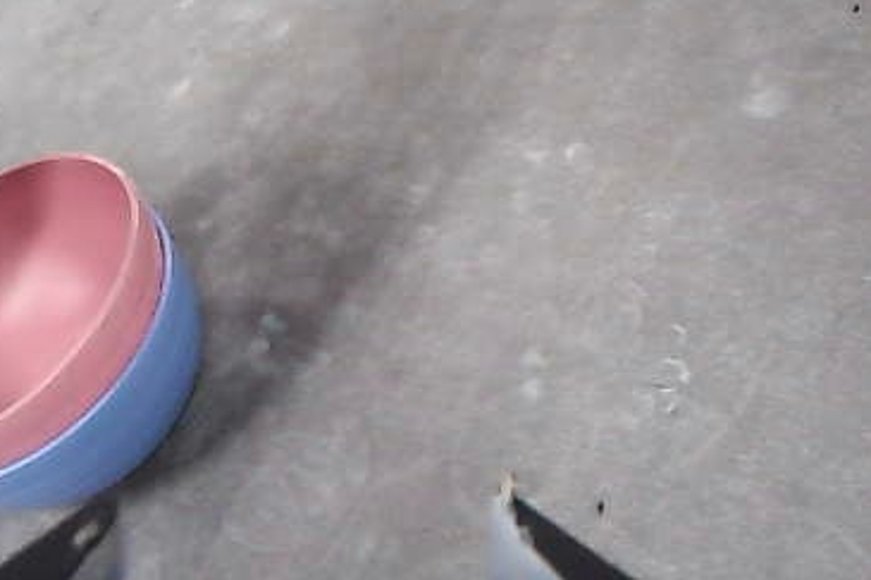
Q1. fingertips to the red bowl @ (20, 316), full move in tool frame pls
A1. left 13.2 cm, then down 10.9 cm, then forward 34.6 cm

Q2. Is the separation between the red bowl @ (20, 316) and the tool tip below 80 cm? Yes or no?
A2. yes

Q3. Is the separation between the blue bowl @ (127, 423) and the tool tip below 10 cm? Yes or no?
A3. no

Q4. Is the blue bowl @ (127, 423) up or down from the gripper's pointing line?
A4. down

